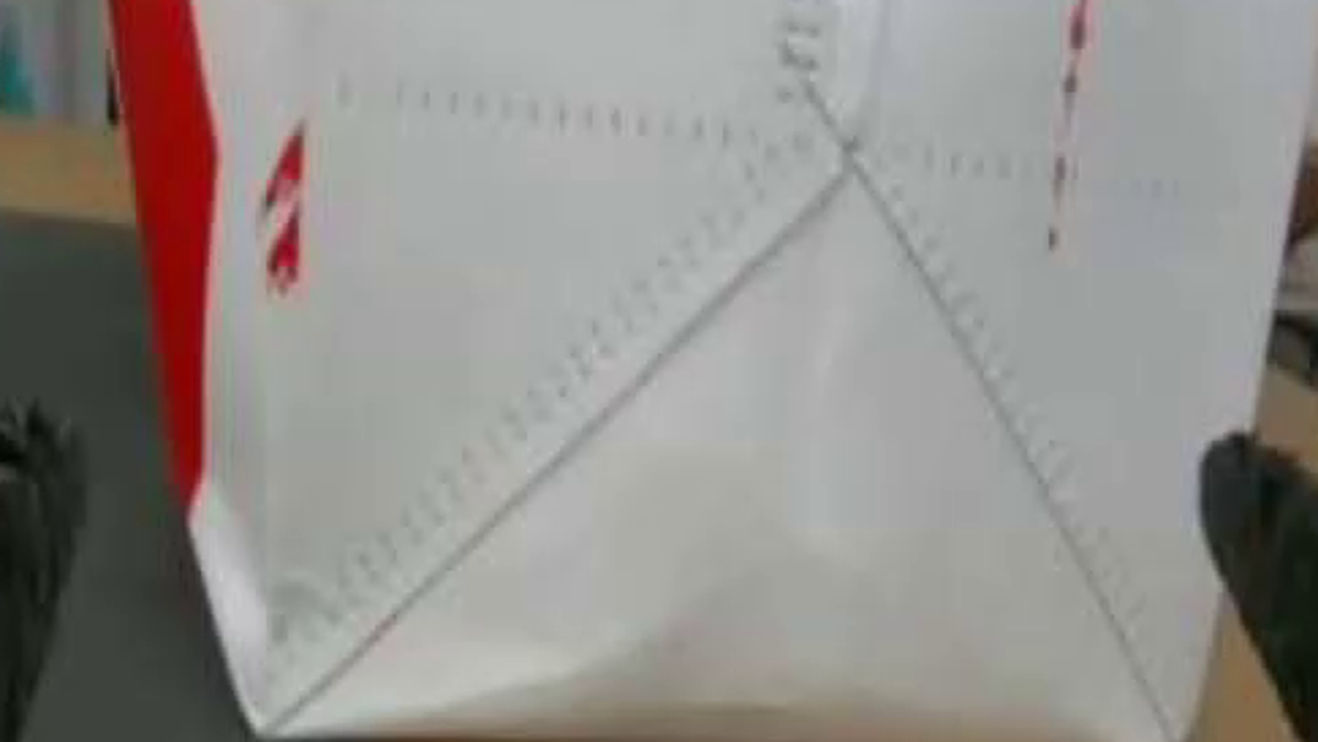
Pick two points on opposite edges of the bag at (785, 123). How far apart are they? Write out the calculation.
Actual span ≈ 22.6 cm
Edges: (129, 123), (1300, 123)
Apparent span = 1300 - 129 = 1171 px
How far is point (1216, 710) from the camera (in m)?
0.305
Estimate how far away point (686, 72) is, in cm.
23.1
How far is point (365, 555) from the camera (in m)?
0.243
